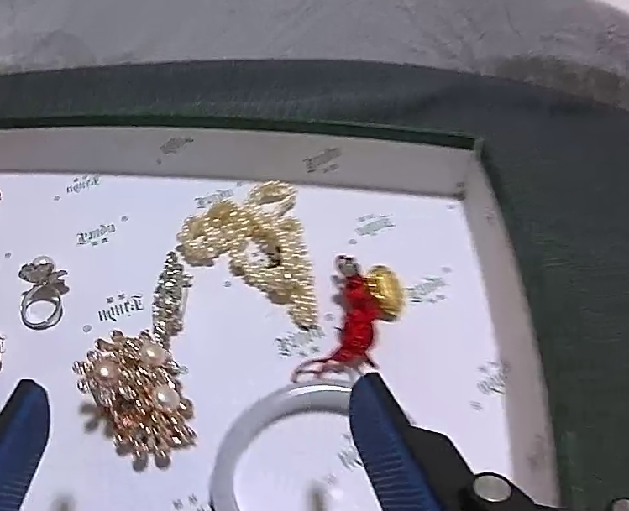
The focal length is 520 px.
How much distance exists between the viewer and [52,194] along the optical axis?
239 millimetres

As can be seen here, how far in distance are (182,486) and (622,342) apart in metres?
0.19

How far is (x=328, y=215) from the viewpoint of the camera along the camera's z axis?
239 mm

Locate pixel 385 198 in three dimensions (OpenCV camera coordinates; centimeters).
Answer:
(3.5, -2.7, 25.0)

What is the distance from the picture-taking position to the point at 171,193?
0.798ft

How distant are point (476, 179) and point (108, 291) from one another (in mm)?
173

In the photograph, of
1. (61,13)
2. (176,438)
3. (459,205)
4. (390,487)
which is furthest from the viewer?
(61,13)

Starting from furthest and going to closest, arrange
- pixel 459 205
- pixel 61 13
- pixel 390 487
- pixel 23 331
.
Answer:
1. pixel 61 13
2. pixel 459 205
3. pixel 23 331
4. pixel 390 487

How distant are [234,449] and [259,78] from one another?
28.4 centimetres

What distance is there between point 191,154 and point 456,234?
0.437ft

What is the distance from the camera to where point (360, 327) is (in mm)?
183

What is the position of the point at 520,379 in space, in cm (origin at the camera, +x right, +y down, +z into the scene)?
(7.4, 4.2, 16.8)

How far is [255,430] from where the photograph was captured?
157 mm

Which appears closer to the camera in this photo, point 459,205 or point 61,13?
point 459,205

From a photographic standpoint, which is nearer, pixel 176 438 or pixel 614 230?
pixel 176 438

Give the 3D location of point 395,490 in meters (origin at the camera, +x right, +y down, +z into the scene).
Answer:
(0.016, 0.042, 0.086)

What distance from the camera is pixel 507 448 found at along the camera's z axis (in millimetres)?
162

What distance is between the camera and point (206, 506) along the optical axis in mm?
141

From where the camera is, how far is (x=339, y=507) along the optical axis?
0.14m

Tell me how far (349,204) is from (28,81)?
30.5 centimetres

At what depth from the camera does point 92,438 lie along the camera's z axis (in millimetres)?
152

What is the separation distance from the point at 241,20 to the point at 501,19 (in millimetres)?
217

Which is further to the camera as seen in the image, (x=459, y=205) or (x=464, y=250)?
(x=459, y=205)
